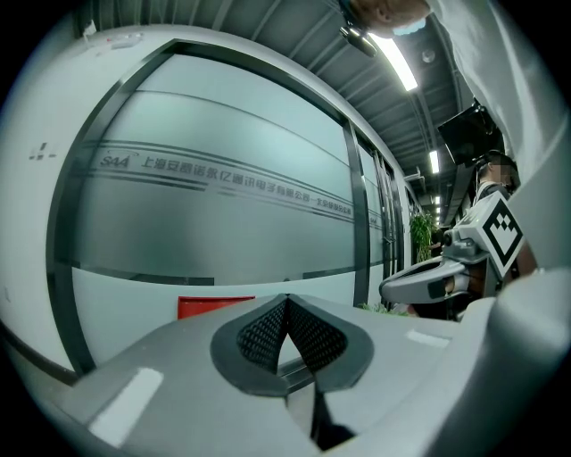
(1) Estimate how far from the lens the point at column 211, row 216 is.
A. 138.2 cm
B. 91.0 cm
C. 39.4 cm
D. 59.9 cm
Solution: D
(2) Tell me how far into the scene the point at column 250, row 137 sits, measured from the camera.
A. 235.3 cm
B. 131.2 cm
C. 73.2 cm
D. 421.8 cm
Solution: C
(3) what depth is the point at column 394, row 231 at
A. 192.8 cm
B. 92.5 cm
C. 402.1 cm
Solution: A
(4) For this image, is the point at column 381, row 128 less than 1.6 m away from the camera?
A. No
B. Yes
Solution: A
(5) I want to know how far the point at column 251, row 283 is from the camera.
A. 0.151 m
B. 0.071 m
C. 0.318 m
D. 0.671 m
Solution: D
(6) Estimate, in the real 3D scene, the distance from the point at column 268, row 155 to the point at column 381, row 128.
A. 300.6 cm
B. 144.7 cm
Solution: A
